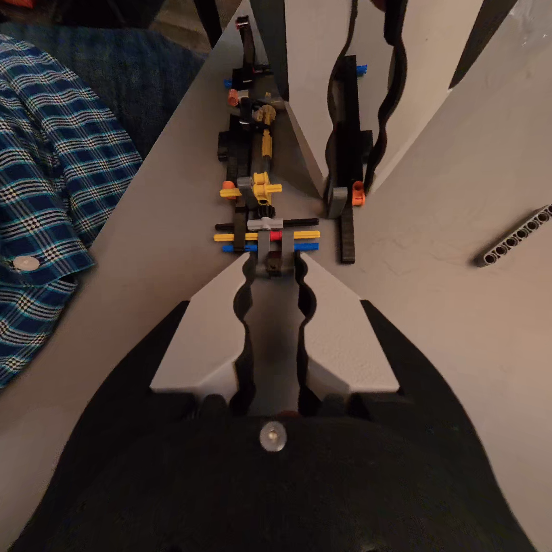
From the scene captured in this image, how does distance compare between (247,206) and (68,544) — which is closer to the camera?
(68,544)

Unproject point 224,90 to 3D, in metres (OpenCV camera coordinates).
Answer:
(-0.042, -0.151, 0.189)

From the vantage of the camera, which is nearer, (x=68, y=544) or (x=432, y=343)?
(x=68, y=544)

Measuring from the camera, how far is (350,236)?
5.98 inches

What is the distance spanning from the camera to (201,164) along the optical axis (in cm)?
18.0

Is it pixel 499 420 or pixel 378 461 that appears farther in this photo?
pixel 499 420

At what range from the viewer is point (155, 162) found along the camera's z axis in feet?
0.605

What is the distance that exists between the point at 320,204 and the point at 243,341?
0.121 metres

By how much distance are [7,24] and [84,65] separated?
0.091m

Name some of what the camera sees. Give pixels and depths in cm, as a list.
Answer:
- axle build [262, 191]: 14.4 cm
- plaid sleeve [44, 149]: 19.3 cm
- grey fork [262, 247]: 15.3 cm

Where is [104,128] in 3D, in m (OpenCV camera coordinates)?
(-0.161, -0.139, 0.218)

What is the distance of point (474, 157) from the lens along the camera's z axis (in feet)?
0.514

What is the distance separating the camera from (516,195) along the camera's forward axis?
0.490 ft

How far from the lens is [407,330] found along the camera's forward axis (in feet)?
0.470

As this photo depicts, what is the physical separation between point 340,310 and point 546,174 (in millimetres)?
180

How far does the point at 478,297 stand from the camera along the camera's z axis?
0.142m

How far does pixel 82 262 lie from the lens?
156 millimetres

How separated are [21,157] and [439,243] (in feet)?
0.885
